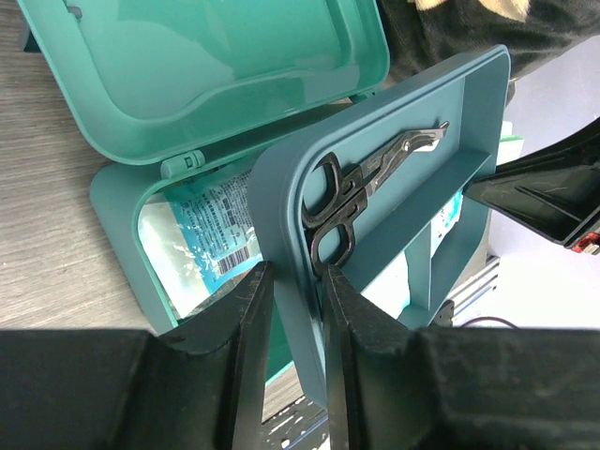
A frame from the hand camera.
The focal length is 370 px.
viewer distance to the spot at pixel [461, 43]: 0.349 metres
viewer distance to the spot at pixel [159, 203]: 0.238 metres
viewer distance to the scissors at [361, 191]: 0.175 metres
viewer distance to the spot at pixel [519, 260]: 0.791 metres
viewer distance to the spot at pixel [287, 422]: 0.468 metres
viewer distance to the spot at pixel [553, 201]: 0.264 metres
